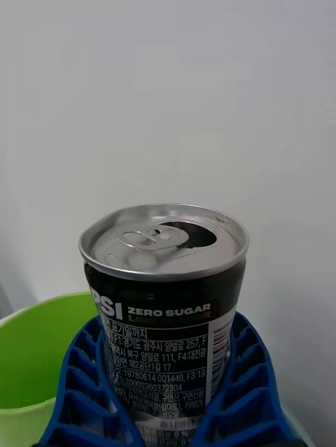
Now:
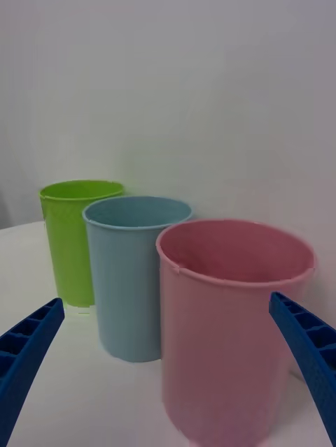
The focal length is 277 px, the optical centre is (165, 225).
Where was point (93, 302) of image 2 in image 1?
out of view
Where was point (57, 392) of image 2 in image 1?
out of view
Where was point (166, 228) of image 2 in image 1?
out of view
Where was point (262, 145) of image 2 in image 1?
out of view
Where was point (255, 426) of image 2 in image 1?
out of view
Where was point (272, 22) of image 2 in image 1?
out of view
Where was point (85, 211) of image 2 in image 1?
out of view
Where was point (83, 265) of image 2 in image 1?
out of view
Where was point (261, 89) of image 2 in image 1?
out of view
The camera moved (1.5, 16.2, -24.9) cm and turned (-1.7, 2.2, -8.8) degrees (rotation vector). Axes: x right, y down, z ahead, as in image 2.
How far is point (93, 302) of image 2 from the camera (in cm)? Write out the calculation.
Match in image 1: out of view, so can't triangulate
Depth by eye ≈ 54.2 cm
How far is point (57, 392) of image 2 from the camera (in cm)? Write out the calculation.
Match in image 1: out of view, so can't triangulate
Depth by eye ≈ 36.6 cm
